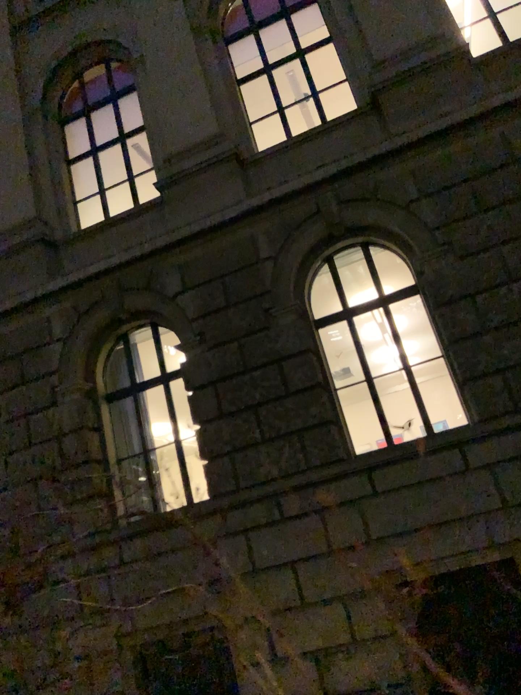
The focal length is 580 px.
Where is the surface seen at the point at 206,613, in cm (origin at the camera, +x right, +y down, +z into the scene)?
(-13, 68, 144)

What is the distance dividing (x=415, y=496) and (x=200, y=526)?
49cm

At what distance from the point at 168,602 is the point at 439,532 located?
0.86 m

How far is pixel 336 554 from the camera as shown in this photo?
1.16m

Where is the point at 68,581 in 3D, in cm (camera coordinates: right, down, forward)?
(-46, 58, 140)

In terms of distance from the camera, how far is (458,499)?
1270 mm

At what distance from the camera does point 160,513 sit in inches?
53.3

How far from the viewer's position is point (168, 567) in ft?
4.70

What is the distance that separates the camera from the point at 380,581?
3.19 ft

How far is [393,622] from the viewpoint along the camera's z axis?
3.17 feet

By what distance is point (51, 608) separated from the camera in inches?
54.8

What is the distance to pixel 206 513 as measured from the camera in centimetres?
133

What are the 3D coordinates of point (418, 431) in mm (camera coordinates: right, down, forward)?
(404, 233, 1480)

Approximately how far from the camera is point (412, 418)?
4.77 feet
